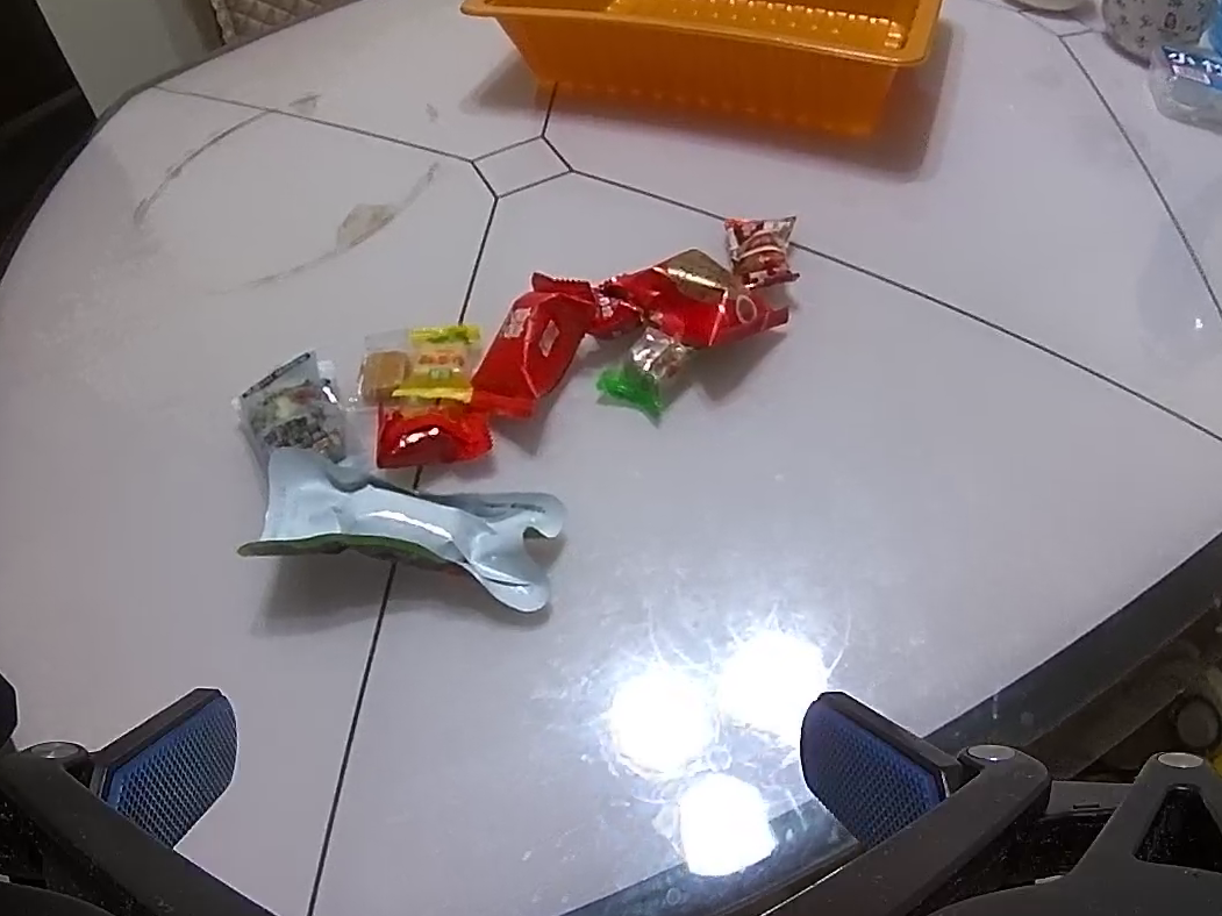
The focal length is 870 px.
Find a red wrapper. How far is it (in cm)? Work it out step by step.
Pixel: (426, 434)
Endpoints: (378, 438), (491, 432)
Size in the image = √((491 − 378)² + (438 − 432)²) = 113 px
Real size ≈ 4.6 cm
Depth = focal length × real size / size in the image = 870 × 4.6 / 113 = 35.4 cm
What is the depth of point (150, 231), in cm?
52.4
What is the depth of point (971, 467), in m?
0.311
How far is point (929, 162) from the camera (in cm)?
42.2
